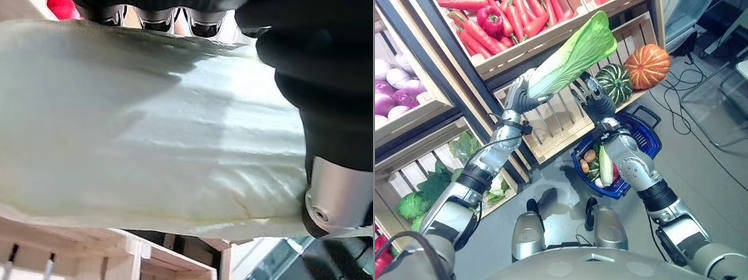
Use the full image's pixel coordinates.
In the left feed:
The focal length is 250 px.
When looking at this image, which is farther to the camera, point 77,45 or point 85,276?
point 85,276

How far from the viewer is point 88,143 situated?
9.3 cm

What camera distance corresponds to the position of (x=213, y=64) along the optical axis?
0.379 feet

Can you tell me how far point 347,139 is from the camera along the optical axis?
62 millimetres

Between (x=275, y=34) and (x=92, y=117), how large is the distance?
2.70 inches

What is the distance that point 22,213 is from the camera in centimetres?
9.2

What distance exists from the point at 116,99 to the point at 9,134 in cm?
4.0

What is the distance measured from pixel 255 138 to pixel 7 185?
3.74 inches

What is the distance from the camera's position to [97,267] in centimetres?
48.1

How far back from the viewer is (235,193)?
3.83 inches

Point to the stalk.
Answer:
(121, 149)

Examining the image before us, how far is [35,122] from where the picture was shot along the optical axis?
92 millimetres

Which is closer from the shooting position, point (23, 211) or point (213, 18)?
point (23, 211)

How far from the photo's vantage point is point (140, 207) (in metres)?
0.094

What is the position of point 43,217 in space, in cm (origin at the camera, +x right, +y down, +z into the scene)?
(-5.3, 2.8, 9.2)

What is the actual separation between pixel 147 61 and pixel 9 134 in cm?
5.9

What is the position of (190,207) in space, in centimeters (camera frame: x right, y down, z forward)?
(0.2, 2.6, 9.5)

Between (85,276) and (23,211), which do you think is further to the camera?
(85,276)
